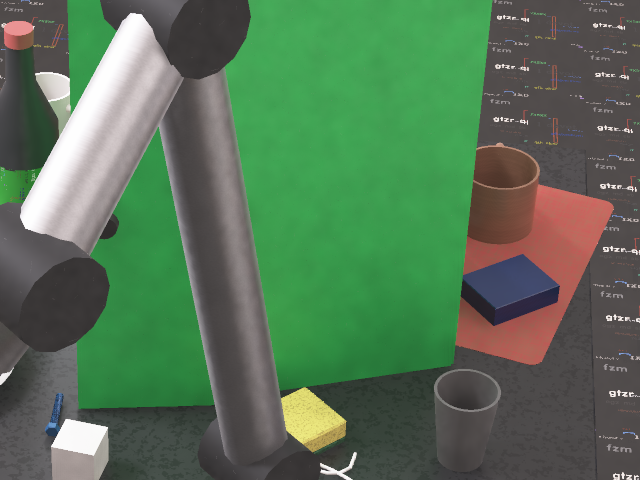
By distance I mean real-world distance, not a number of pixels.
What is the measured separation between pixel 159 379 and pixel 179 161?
0.524m

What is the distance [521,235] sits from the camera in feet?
7.892

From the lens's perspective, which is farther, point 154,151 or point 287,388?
point 287,388

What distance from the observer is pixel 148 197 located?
1.983 metres

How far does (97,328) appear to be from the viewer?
6.787 feet

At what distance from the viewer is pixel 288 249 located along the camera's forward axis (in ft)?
6.774

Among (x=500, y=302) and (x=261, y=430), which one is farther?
(x=500, y=302)

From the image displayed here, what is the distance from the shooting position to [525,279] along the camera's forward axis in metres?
2.305

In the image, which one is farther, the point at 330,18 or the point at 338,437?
the point at 338,437

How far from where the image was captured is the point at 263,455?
6.121ft

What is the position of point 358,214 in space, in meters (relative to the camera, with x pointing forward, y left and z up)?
(2.064, -0.038, 0.025)

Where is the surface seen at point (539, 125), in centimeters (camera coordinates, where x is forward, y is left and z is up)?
(426.0, -44.7, 23.3)

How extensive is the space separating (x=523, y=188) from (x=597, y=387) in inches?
50.58

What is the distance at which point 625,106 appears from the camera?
4.336 meters

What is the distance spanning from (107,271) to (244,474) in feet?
0.904

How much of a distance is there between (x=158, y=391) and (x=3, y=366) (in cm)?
62.0

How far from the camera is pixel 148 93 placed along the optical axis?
1.520 metres
